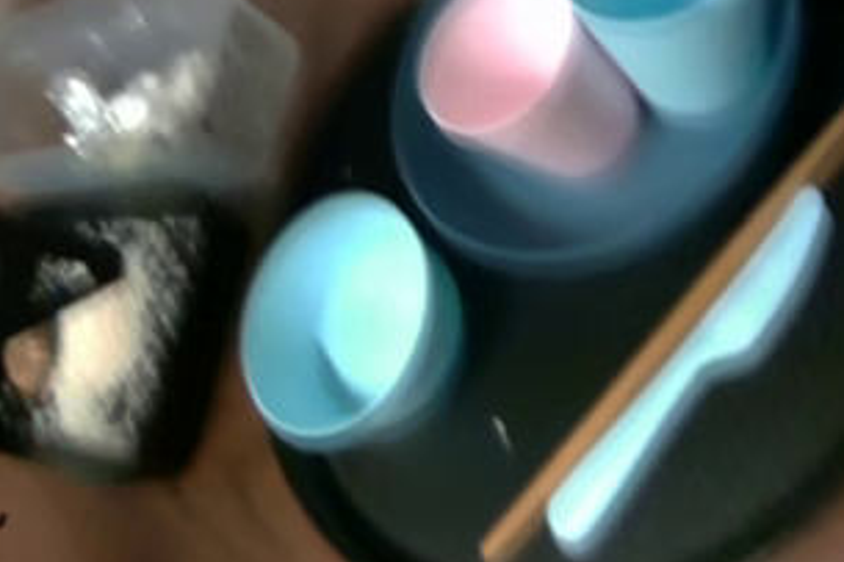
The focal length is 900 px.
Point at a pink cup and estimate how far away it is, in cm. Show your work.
Position in the image: (529, 95)
Opposite edges: (452, 136), (590, 39)
Size in pixels = √((590 - 452)² + (136 - 39)²) = 169 px
Actual size ≈ 6.7 cm
Depth = focal length · actual size / size in pixels = 900 · 6.7 / 169 = 35.7 cm
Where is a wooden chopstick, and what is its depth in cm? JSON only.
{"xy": [817, 164], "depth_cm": 35.9}
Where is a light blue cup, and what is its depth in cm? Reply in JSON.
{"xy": [350, 311], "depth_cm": 48.8}
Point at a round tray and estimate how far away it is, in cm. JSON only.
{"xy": [405, 496], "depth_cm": 42.5}
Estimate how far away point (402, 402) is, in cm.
41.0
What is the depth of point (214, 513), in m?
0.507
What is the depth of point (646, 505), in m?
0.352
